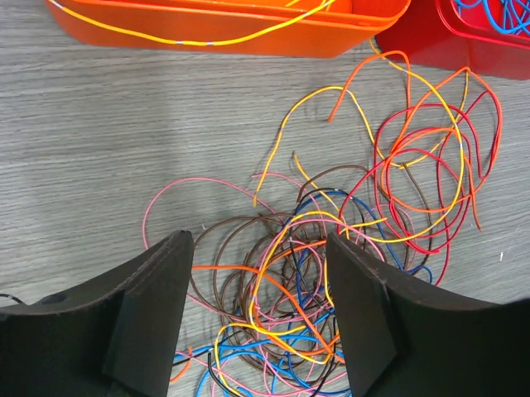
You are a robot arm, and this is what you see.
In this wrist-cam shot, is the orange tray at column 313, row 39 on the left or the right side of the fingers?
I'm going with right.
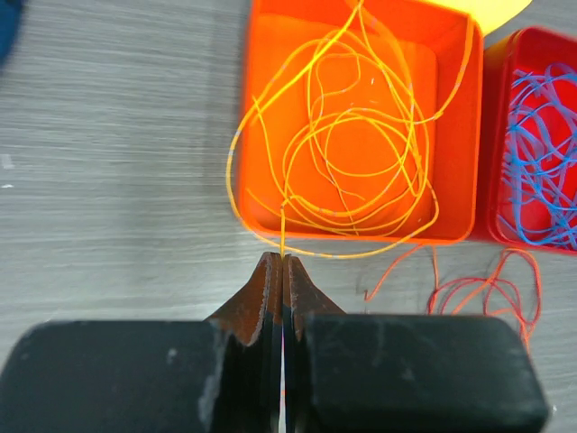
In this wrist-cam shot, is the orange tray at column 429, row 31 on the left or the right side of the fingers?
I'm going with right.
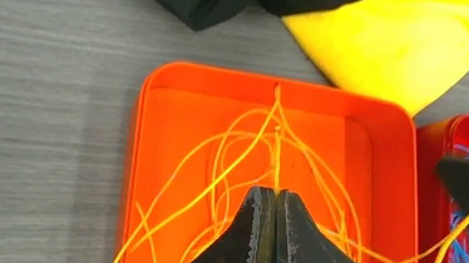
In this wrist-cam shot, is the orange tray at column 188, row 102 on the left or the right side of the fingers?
I'm going with left.
